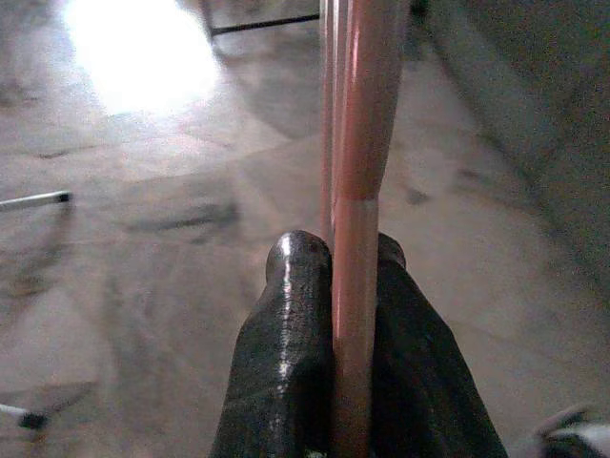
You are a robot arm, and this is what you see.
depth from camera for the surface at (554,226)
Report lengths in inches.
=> roughly 34.5 in
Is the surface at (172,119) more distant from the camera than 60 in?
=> no
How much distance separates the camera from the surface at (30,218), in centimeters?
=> roughly 89.3 cm
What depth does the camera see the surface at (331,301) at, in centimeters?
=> roughly 6.6 cm
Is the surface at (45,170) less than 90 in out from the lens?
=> yes
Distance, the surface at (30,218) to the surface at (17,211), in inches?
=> roughly 1.7 in
